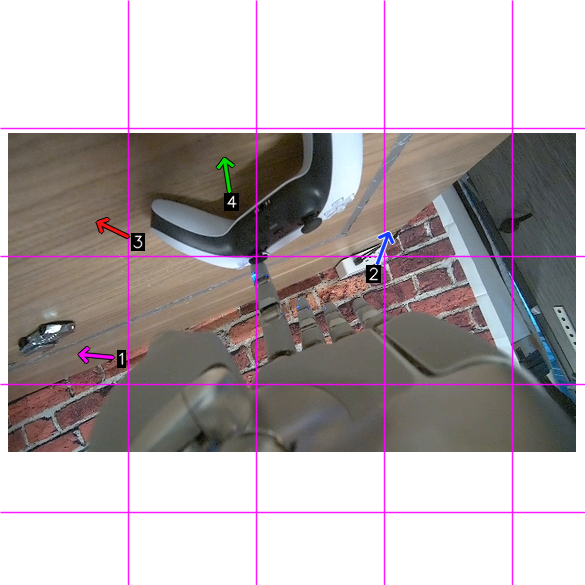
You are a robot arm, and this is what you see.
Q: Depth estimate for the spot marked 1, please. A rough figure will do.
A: 43 centimetres
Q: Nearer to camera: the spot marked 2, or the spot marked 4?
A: the spot marked 4
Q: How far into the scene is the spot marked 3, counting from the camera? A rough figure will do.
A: 15 centimetres
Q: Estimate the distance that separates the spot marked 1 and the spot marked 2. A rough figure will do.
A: 76 centimetres
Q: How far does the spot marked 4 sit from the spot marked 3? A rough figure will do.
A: 10 centimetres
